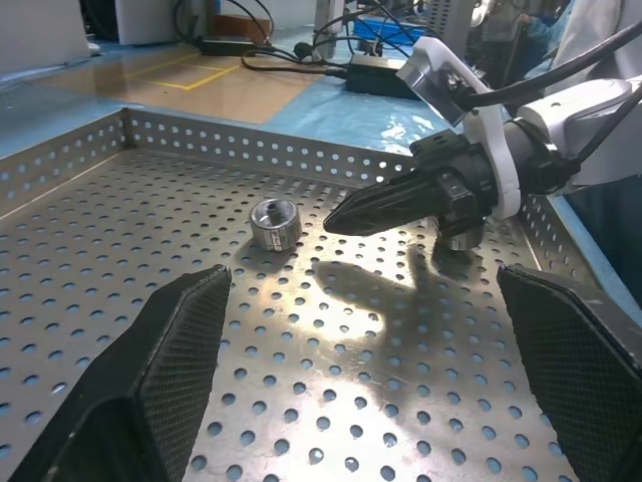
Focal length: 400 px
From the lens, point column 279, row 304 is about two hundred thirty-one millimetres away.
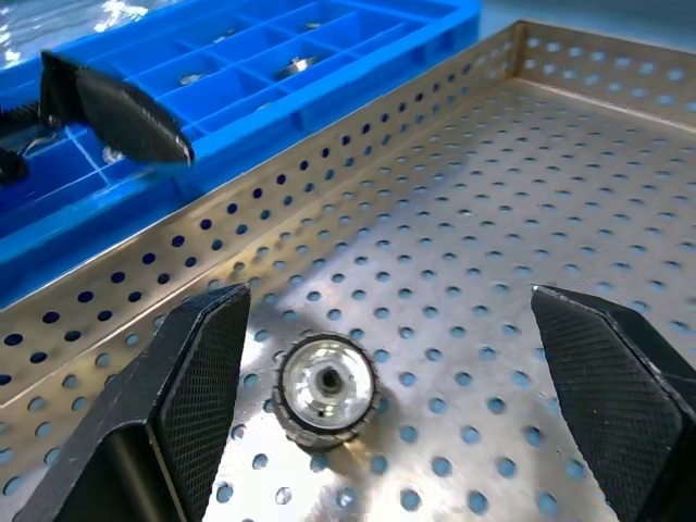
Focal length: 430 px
From the lens, point column 257, row 227 is about two hundred twenty-five millimetres away.
